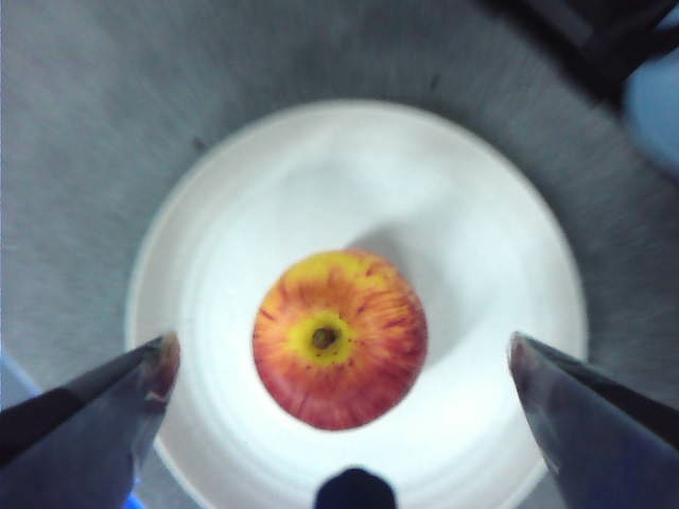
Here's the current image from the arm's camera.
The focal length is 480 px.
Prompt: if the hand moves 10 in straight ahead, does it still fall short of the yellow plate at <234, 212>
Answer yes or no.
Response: No

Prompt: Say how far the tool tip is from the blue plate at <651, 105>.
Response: Around 6.9 in

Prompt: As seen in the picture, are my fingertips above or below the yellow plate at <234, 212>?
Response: Below

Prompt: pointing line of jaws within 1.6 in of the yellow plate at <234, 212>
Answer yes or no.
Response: No

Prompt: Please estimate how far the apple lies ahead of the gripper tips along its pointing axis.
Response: Around 1.2 in

